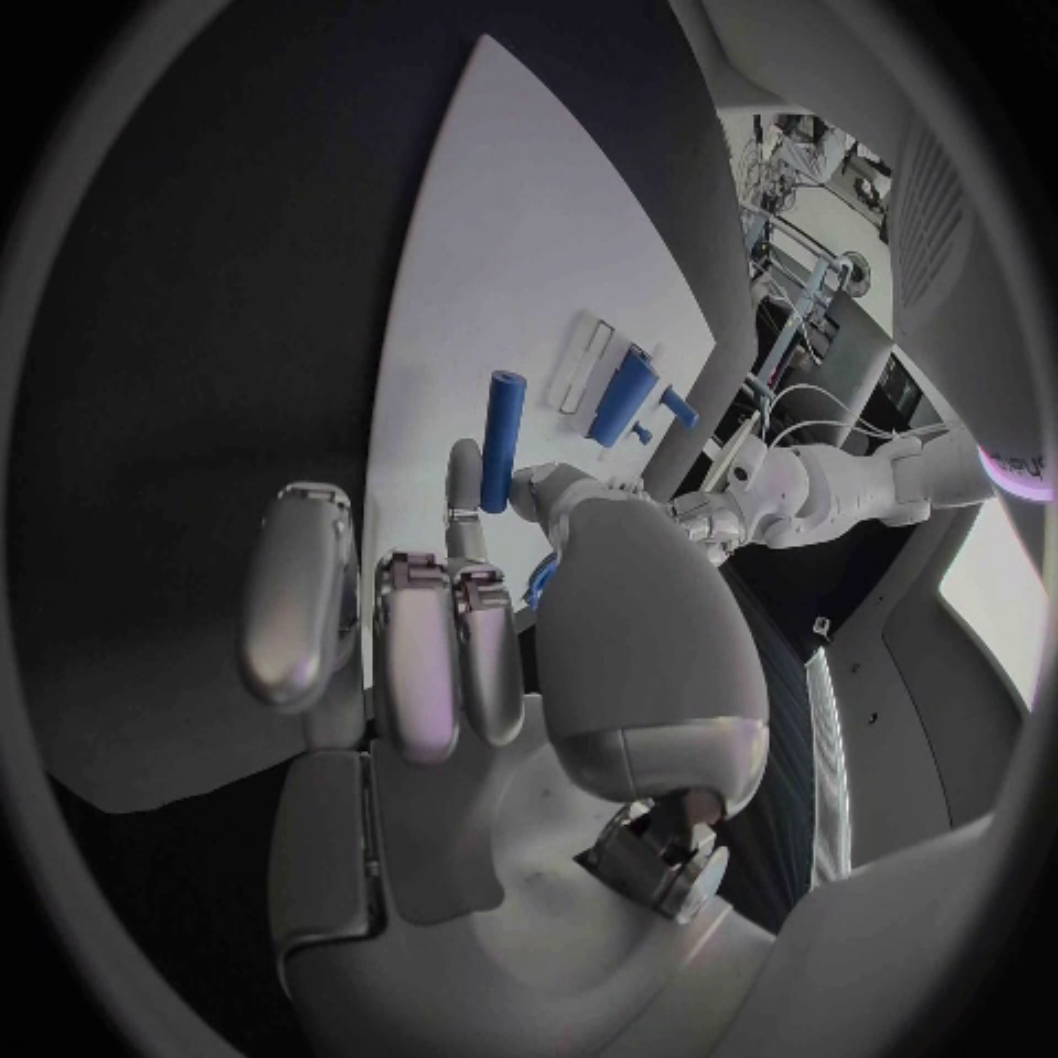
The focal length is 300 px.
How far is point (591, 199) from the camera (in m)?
0.12
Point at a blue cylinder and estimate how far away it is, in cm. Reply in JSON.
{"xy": [638, 375], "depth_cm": 18.3}
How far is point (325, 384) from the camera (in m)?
0.10
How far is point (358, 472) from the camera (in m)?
0.14
